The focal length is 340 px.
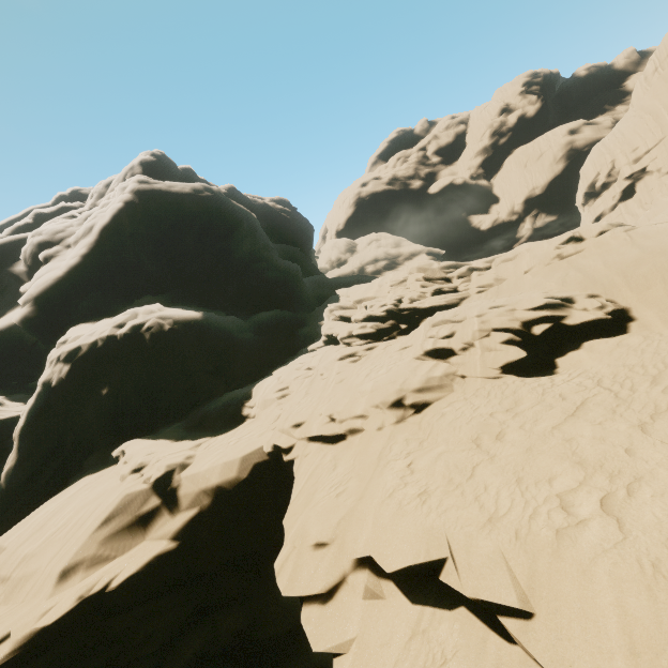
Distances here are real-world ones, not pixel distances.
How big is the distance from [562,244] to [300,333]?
60.0ft

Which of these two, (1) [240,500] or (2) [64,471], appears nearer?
(1) [240,500]

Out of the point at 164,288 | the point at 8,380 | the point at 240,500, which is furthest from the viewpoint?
the point at 164,288

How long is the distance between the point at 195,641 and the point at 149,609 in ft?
5.73

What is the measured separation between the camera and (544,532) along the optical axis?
425 cm

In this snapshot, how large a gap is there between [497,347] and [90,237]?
33338 millimetres

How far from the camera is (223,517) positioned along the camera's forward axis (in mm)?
11393

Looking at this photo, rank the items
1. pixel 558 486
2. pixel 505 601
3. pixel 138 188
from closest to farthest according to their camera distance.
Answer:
pixel 505 601, pixel 558 486, pixel 138 188

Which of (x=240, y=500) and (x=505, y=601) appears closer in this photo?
(x=505, y=601)

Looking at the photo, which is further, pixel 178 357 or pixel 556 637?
pixel 178 357

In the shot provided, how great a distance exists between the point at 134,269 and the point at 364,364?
25744 millimetres

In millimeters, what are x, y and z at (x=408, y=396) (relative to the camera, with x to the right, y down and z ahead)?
(2214, 1859, 10179)

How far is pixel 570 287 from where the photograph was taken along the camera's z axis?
11.9 metres

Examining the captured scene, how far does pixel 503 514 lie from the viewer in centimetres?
482

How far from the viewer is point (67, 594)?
9.44m

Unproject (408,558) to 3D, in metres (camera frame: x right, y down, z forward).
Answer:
(1.03, 3.09, 4.72)

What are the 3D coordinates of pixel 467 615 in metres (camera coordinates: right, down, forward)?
(1.62, 3.41, 4.15)

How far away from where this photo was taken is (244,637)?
11.0 m

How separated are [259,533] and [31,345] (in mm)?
24371

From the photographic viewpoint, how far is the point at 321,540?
6.33 meters

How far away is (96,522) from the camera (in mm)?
11113

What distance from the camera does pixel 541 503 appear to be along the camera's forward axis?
15.5 ft

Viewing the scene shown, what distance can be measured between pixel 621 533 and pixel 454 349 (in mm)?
8313
